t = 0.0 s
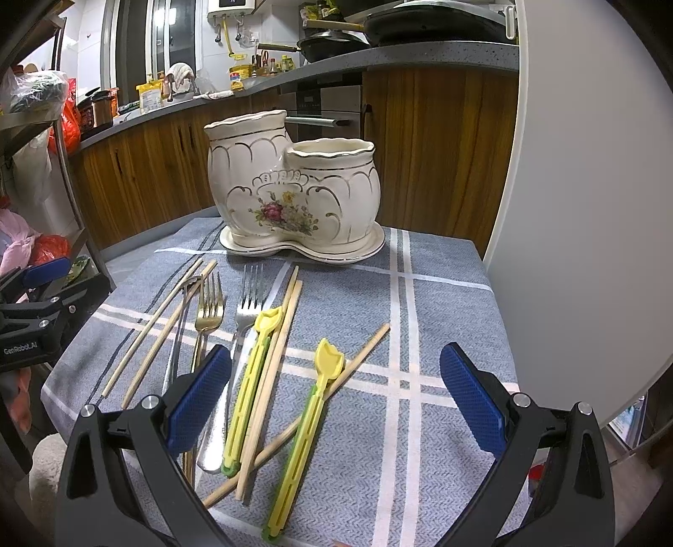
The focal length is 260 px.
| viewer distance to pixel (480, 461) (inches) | 4.3 |
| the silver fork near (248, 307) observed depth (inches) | 8.7 |
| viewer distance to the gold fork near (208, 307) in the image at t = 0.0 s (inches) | 8.7 |
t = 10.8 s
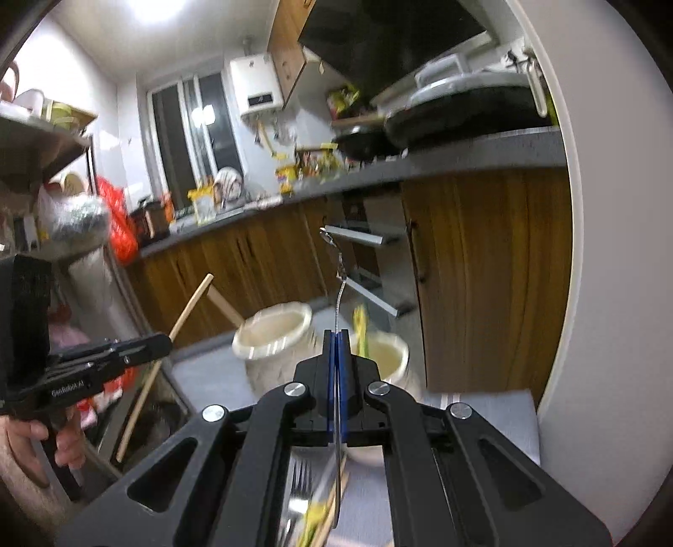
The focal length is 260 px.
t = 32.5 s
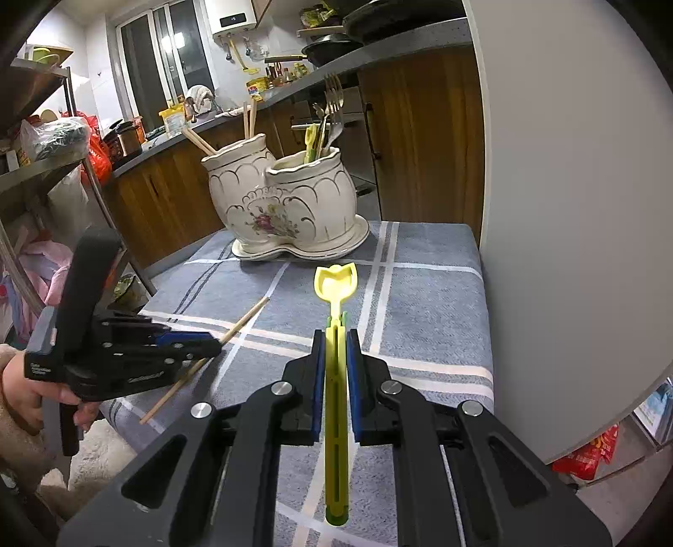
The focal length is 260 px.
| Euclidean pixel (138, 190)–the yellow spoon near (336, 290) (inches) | 65.3 |
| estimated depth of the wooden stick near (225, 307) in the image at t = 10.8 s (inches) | 9.8 |
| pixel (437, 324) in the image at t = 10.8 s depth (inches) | 23.2 |
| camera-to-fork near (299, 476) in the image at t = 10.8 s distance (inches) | 8.6 |
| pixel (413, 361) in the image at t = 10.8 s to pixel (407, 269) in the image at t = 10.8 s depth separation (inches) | 5.5 |
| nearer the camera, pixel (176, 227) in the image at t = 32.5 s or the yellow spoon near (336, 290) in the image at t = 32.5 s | yellow spoon near (336, 290) in the image at t = 32.5 s |
